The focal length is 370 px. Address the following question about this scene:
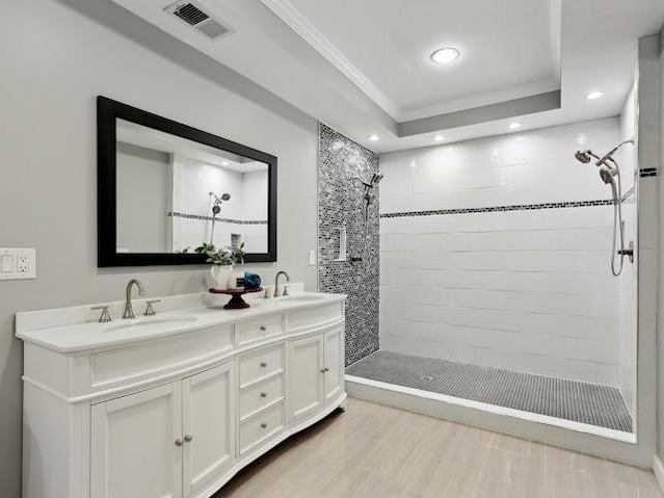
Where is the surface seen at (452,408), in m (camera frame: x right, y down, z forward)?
(0.83, 1.10, 2.56)

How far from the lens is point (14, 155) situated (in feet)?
4.68

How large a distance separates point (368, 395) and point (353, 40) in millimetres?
2537

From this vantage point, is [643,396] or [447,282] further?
[447,282]

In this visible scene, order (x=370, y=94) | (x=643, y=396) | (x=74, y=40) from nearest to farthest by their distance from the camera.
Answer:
1. (x=74, y=40)
2. (x=643, y=396)
3. (x=370, y=94)

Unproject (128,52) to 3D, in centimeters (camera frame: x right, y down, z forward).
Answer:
(-98, -95, 179)

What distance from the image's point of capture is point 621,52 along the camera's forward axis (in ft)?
6.78

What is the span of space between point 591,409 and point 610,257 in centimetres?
122

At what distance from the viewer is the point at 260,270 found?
2605 millimetres

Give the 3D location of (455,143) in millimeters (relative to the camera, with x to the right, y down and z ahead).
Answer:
(1229, -1043, 3687)

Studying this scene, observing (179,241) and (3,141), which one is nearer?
(3,141)

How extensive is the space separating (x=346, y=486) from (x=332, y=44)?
2.57m

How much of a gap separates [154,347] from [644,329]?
2.46 metres

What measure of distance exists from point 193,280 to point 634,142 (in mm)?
2659

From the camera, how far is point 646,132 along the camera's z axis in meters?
2.00

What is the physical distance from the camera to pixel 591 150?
3055 millimetres

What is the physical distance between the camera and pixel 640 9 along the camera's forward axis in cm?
172

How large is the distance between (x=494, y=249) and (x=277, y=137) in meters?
2.22

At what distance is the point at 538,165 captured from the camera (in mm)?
3280

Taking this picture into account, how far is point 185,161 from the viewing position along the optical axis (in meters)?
2.10

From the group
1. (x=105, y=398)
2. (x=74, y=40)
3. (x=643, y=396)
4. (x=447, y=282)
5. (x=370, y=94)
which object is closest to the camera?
(x=105, y=398)

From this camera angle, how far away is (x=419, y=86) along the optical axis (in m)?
3.01

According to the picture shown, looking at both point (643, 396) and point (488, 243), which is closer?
point (643, 396)
